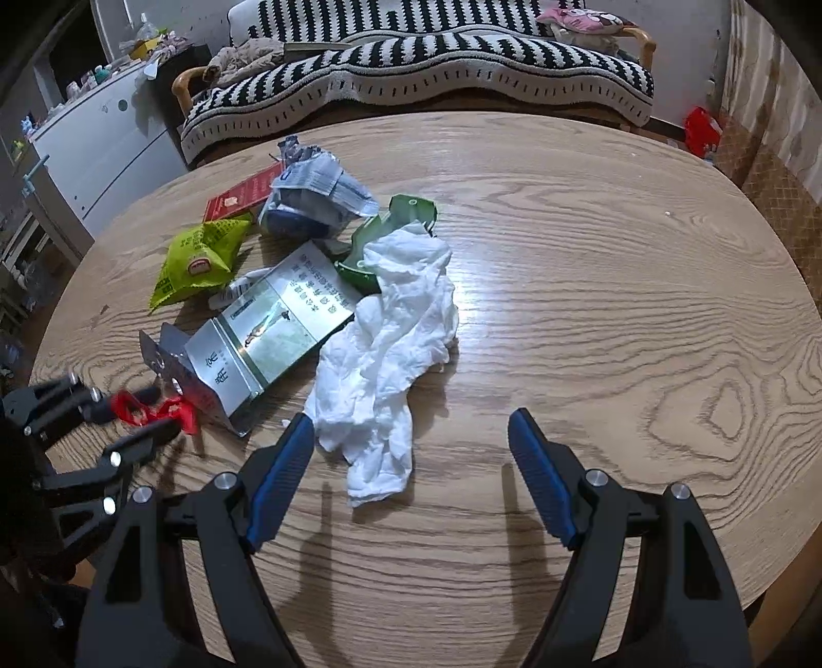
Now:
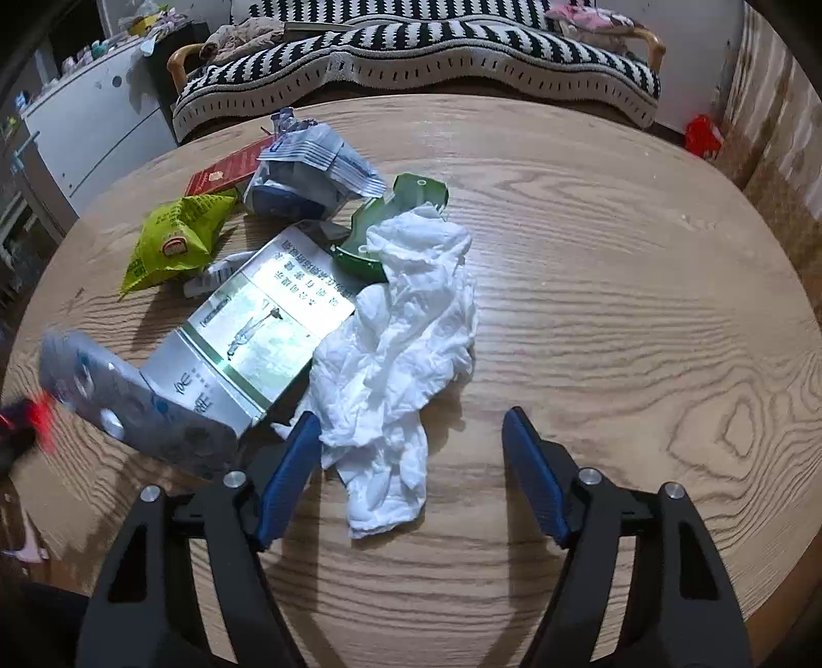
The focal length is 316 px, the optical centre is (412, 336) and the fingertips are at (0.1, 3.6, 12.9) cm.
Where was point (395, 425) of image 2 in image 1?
[383, 405]
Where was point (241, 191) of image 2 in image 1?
[255, 214]
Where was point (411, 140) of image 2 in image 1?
[406, 160]
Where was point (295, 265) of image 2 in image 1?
[308, 276]
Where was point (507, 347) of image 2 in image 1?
[490, 342]
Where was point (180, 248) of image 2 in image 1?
[204, 267]
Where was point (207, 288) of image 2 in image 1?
[229, 301]
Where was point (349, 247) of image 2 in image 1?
[350, 263]
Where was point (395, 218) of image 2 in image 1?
[389, 235]
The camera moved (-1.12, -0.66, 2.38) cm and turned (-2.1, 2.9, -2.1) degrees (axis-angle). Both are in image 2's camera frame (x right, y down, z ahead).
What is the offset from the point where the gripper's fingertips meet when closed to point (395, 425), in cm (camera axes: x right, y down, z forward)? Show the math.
Match in image 1: (383, 405)
Lens distortion: small
Corrected for the turn = (383, 405) rotated by (2.1, -2.9, 2.1) degrees = (365, 392)
Disparity in y = 392 - 425 = -33 px
Pixels from centre = 392 - 336 = 56 px
Depth = (focal length × move down - pixels from centre × move ahead) / disparity = (316 × (-0.66) - 56 × 2.38) / (-33) = (-208.56 - 133.28) / (-33) = -341.84 / (-33) = 10.4 cm
Right of the camera = (x - centre x) × depth / focal length = (395 - 412) × 10.4 / 316 = -0.6 cm
Down from the camera = (y - centre y) × depth / focal length = (425 - 336) × 10.4 / 316 = 2.9 cm
From the fingertips = (right, down, depth) - fingertips = (-0.6, 2.9, 10.4) - (0.1, 3.6, 12.9) = (-0.7, -0.7, -2.5) cm
Would closing now pinch that exact spot? maybe
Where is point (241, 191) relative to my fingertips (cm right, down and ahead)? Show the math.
Match in image 1: (255, 214)
Lens distortion: too large to triangulate
Depth by eye ≈ 19.1 cm
Right of the camera ≈ -12.8 cm
Down from the camera ≈ -10.8 cm
From the fingertips = (right, down, depth) - fingertips = (-12.8, -10.8, 19.1) - (0.1, 3.6, 12.9) = (-12.9, -14.4, 6.2) cm
Would closing now pinch that exact spot? no
